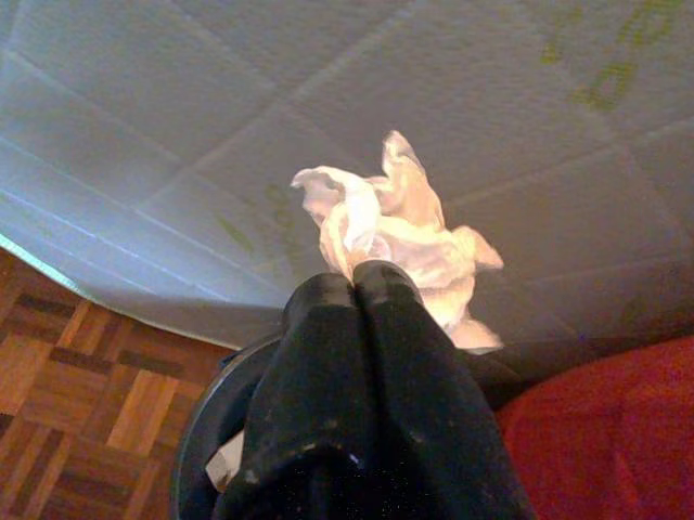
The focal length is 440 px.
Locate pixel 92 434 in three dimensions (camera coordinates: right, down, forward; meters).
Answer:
(-0.452, 0.315, 0.768)

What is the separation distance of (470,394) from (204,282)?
1.521 feet

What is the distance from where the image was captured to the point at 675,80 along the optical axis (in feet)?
0.516

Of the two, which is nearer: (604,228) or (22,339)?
(604,228)

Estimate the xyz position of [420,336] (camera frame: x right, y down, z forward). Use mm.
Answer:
(11, 12, 66)

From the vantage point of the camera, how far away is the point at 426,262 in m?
0.137

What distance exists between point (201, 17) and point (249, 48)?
0.023m

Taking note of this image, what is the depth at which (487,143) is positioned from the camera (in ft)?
0.665

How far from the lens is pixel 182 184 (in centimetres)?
30.9

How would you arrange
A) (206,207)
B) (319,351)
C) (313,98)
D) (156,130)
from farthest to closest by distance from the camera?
(206,207), (156,130), (313,98), (319,351)

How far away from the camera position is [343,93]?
7.86 inches

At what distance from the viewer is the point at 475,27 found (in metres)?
0.158

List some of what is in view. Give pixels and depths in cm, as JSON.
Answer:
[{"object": "crumpled white paper", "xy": [401, 232], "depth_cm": 13.2}]

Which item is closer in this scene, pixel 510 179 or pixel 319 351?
pixel 319 351

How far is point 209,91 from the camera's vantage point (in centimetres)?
22.2

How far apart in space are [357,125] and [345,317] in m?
0.162

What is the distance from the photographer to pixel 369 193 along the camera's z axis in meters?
0.123

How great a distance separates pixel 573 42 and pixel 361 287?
13.2 centimetres
